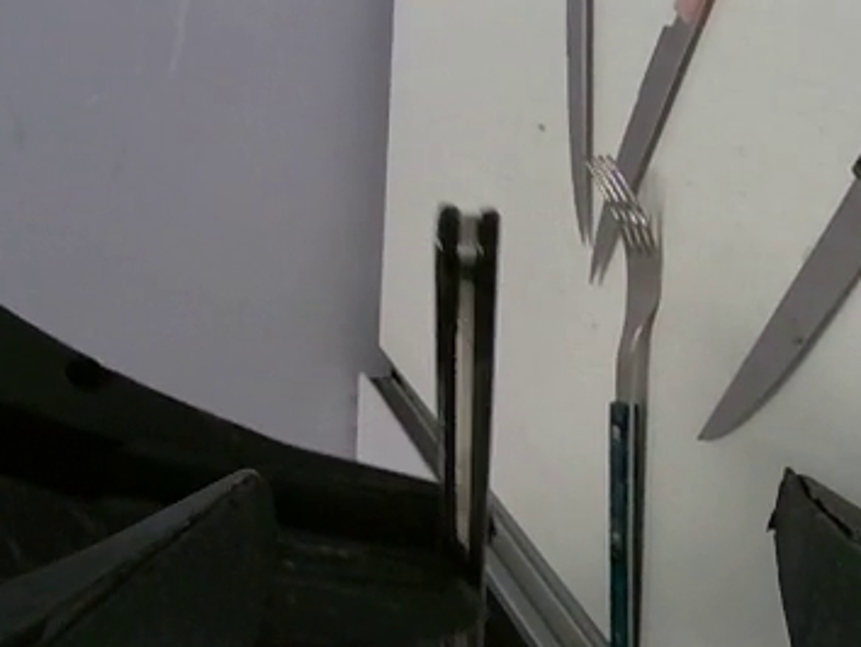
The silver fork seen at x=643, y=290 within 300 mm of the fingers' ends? yes
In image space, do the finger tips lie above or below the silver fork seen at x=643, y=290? below
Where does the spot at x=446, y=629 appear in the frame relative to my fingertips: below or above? below
